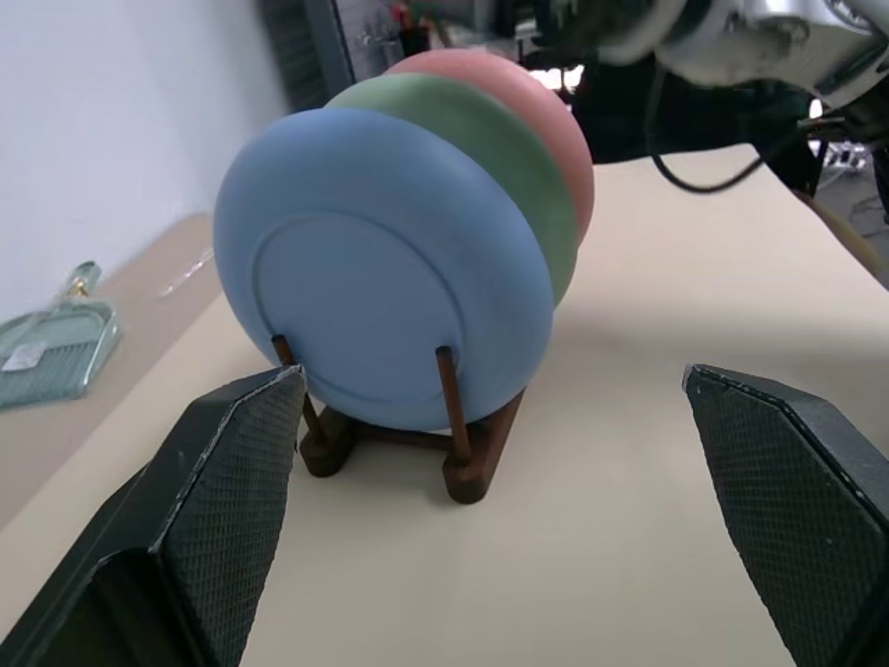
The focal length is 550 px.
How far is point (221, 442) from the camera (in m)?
0.07
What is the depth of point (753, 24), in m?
0.26
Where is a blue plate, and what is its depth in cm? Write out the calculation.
Location: (368, 243)
Endpoints: (239, 154), (525, 383)
Size in the image = √((525 - 239)² + (383 - 154)²) = 366 px
True size ≈ 17.5 cm
Depth = focal length · true size / size in the image = 550 · 17.5 / 366 = 26.3 cm
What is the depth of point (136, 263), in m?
0.69
